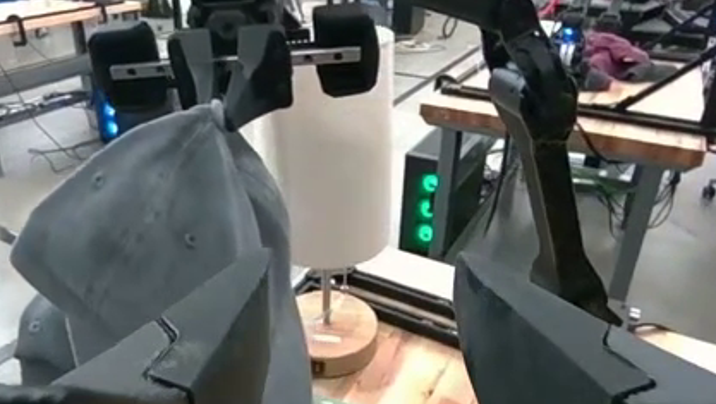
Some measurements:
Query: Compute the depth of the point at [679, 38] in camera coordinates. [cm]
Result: 221.6
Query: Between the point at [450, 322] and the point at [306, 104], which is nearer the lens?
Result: point at [306, 104]
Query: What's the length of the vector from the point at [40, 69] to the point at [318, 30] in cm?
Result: 339.2
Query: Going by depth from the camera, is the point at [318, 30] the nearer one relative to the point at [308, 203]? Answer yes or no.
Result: yes
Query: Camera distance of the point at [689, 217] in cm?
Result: 280.2
